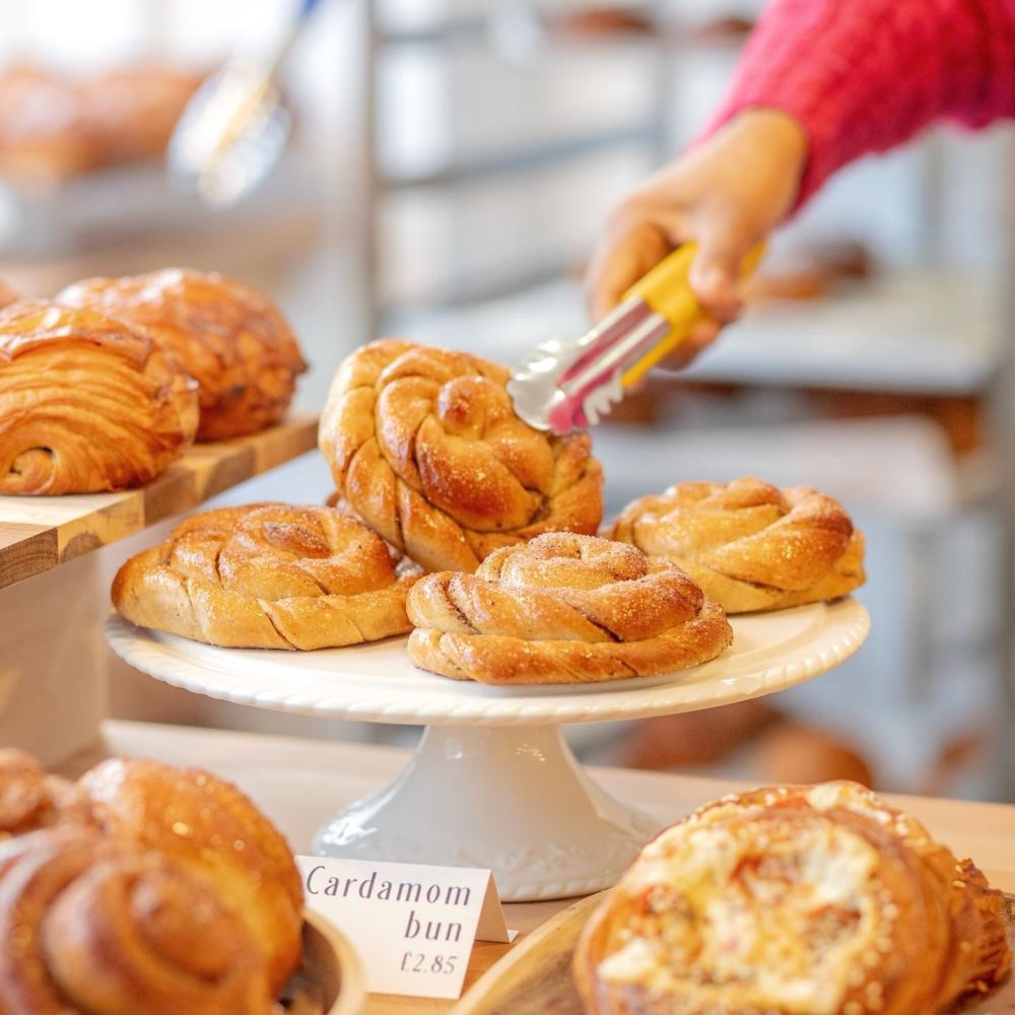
(1) How far is it from the laminated pastry at (563, 614) over to the price card at (408, 920) in centimetres? Reply in plain English.
Solution: Straight-line distance, the laminated pastry at (563, 614) to the price card at (408, 920): 12.3 centimetres.
(2) How far from the camera would you say point (437, 678) is in centimetres? Use a full sentence.
Solution: The camera sees point (437, 678) at a depth of 90.2 centimetres.
(3) the depth at the price card at (408, 920) in centimetres? Use a full sentence.
Solution: The price card at (408, 920) appears at a camera distance of 87.5 centimetres.
(4) Who's farther from the camera here, the laminated pastry at (563, 614) or point (631, 263)? Use a full sentence.
Solution: Of the laminated pastry at (563, 614) and point (631, 263), the one farther from the camera is point (631, 263).
(5) Please tell me the depth of point (355, 702) as seen from the camera. Measure in centimetres. Use a full sentence.
Solution: The distance between the lens and point (355, 702) is 87.6 centimetres.
